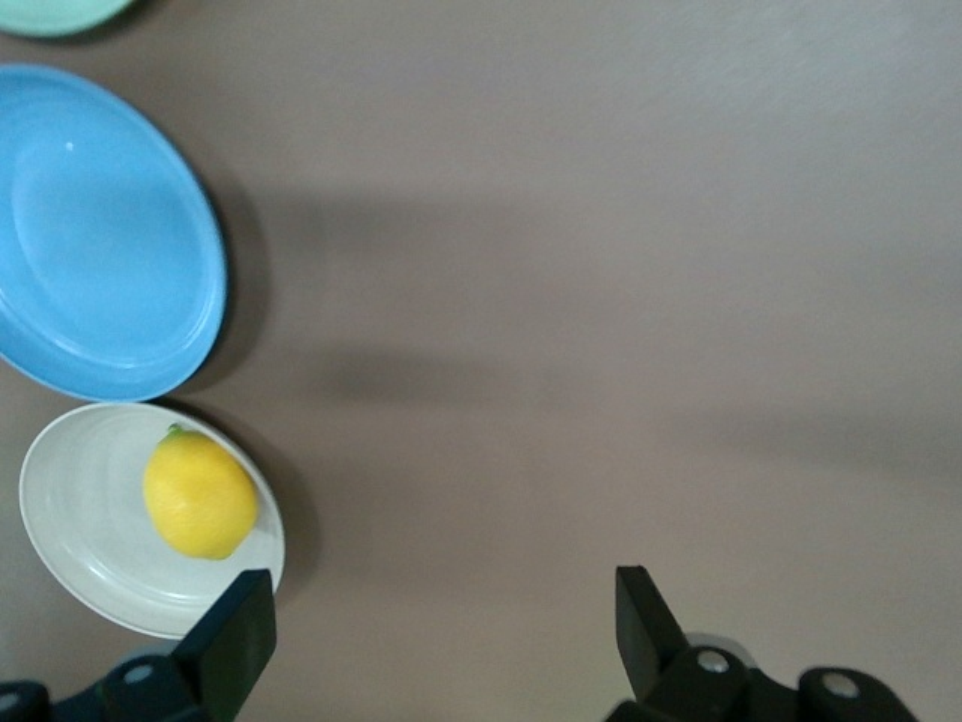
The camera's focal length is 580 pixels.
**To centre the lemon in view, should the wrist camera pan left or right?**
left

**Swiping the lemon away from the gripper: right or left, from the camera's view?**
left

